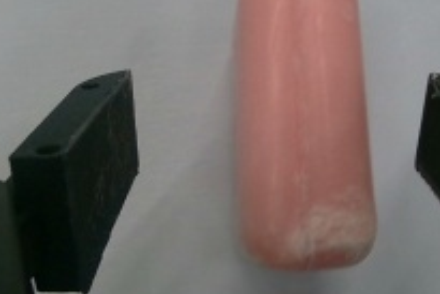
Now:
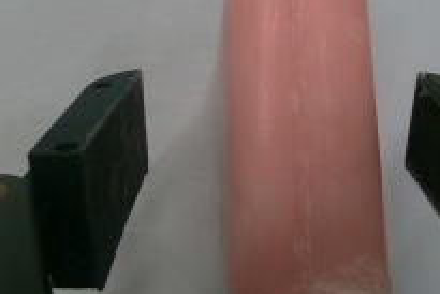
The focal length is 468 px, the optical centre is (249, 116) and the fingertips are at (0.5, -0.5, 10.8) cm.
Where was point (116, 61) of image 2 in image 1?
[139, 55]
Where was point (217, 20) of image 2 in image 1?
[231, 16]
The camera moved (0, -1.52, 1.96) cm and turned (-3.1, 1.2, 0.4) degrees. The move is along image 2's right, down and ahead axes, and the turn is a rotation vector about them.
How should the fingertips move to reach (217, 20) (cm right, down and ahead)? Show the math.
Match in image 1: (231, 16)
Lens distortion: small
Without the rotation = (231, 16) rotated by (3.1, -1.2, -0.4) degrees = (220, -11)
Shift in y = -11 - 20 = -31 px
Pixels from centre = -11 - 116 = -127 px
Depth = (focal length * move down - pixels from centre * move ahead) / shift = (468 * (-1.52) - (-127) * 1.96) / (-31) = (-711.36 - (-248.92)) / (-31) = -462.44 / (-31) = 14.9 cm
Right of the camera = (x - centre x) * depth / focal length = (217 - 249) * 14.9 / 468 = -1.0 cm
Down from the camera = (y - centre y) * depth / focal length = (20 - 116) * 14.9 / 468 = -3.1 cm
Offset = (right, down, depth) - fingertips = (-1.0, -3.1, 14.9) - (0.5, -0.5, 10.8) = (-1.5, -2.6, 4.1) cm
Would the fingertips close on that exact spot? no
